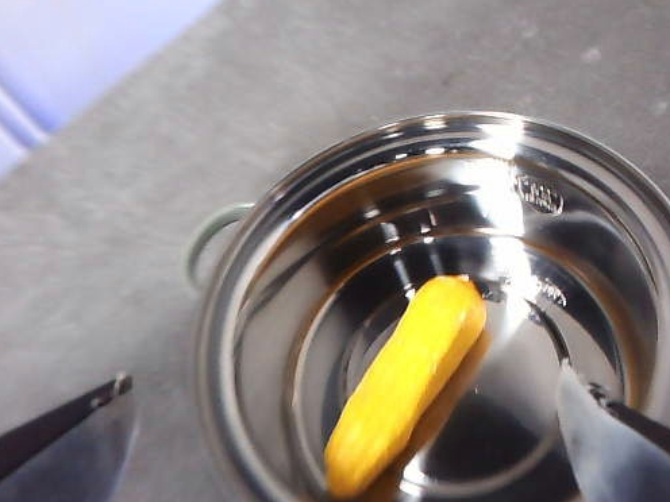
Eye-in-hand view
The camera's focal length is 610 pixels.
For my depth test, please say which of pixel (258,68) and pixel (419,143) is the farther object.
pixel (258,68)
Is the corn at (404,382) less than 0.7 meters out from the lens? Answer yes or no.
yes
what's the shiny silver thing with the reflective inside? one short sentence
It's a metal bowl or pot.
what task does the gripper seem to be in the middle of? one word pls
Grasping
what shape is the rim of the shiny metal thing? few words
round, like a circle
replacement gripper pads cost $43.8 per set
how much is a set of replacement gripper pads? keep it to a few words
$43.8 per set
